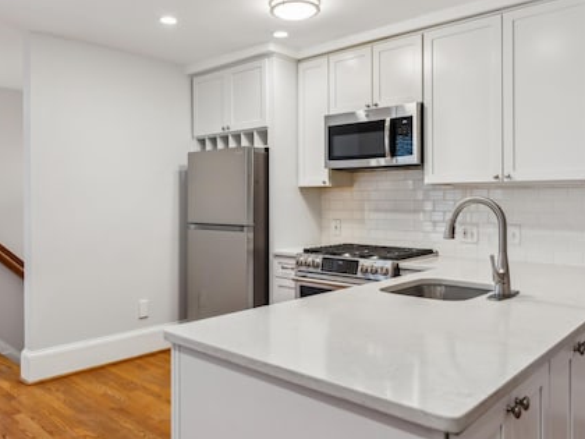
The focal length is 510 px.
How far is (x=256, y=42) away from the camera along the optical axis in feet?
12.5

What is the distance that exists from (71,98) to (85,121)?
0.20 metres

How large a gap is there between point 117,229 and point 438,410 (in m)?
3.47

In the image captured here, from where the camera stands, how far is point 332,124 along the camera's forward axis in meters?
3.81

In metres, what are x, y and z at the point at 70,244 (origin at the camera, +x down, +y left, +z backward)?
(0.19, 1.65, -3.70)

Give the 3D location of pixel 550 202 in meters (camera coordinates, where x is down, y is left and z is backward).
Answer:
(-0.10, -1.55, -3.16)

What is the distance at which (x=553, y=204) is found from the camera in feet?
10.3

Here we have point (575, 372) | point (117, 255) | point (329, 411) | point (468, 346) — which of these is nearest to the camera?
point (329, 411)

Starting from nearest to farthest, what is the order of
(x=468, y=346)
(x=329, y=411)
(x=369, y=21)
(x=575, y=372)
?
(x=329, y=411)
(x=468, y=346)
(x=575, y=372)
(x=369, y=21)

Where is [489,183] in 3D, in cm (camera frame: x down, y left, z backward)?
(-22, -119, -315)

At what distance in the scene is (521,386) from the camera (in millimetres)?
1272

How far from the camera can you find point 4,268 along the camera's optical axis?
170 inches

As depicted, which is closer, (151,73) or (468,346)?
(468,346)

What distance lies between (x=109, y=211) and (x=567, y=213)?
3.18 m

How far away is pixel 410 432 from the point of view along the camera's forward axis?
1.02m

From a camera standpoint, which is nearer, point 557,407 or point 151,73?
point 557,407

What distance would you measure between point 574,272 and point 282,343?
2.02 meters

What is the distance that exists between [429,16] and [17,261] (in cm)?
379

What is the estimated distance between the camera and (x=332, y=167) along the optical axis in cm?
380

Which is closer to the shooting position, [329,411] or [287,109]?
[329,411]

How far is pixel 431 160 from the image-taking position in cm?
335

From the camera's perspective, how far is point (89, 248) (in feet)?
12.5

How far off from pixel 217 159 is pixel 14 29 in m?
1.70
